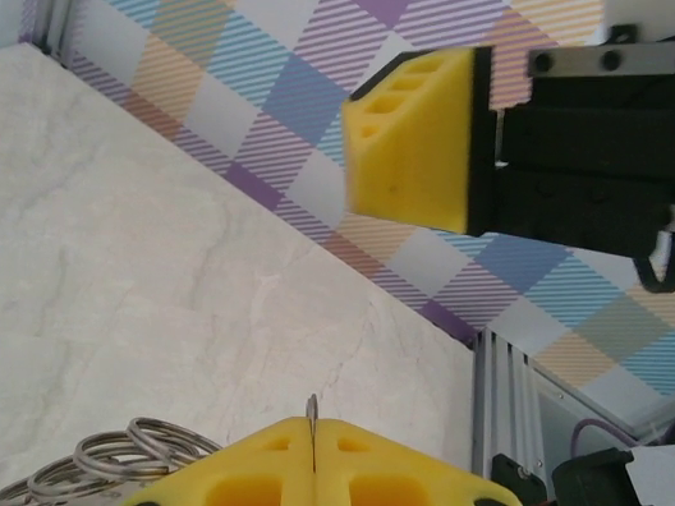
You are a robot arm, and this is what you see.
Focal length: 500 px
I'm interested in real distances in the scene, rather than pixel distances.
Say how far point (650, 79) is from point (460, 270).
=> Approximately 57.3cm.
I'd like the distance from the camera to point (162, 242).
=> Estimated at 51.4cm.
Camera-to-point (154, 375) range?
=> That's 40.9cm.
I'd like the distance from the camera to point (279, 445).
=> It's 8.0cm away.
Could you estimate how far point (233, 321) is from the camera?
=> It's roughly 49.5cm from the lens.
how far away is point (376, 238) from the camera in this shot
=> The depth is 72.0cm.
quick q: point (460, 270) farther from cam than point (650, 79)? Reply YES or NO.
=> YES.
